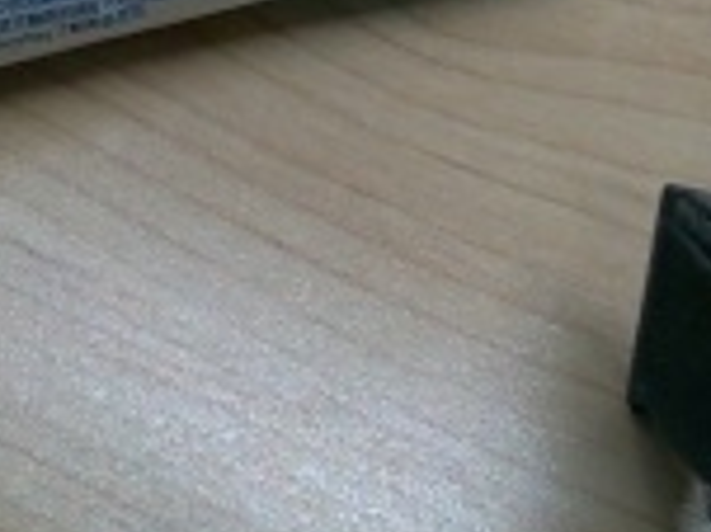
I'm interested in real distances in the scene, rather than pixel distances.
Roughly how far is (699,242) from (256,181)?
0.158 ft

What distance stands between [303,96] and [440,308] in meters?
0.030

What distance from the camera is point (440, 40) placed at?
0.420 ft

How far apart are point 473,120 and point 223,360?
0.042 metres

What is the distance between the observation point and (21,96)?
115 millimetres

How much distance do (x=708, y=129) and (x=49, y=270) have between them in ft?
0.256

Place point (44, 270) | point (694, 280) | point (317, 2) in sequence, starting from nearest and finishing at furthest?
1. point (694, 280)
2. point (44, 270)
3. point (317, 2)

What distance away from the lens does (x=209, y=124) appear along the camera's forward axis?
118mm

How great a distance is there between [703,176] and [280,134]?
4.8 cm

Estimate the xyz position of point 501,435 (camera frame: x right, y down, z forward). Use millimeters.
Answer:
(14, 17, 108)

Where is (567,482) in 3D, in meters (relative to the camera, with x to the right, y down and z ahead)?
(0.020, 0.021, 0.108)

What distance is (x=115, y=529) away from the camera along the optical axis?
98 mm

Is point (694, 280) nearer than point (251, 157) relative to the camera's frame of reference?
Yes

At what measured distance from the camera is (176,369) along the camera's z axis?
10.5 cm

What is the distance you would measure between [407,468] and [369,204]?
0.096 feet

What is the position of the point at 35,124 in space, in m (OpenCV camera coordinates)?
(-0.037, -0.016, 0.114)

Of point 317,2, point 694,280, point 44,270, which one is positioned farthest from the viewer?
point 317,2

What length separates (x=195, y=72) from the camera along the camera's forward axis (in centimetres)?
12.0

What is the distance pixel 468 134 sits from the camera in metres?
0.123

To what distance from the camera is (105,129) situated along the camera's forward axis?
116 mm

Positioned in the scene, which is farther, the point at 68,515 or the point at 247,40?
the point at 247,40

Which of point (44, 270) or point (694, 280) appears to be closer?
point (694, 280)

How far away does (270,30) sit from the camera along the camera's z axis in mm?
125
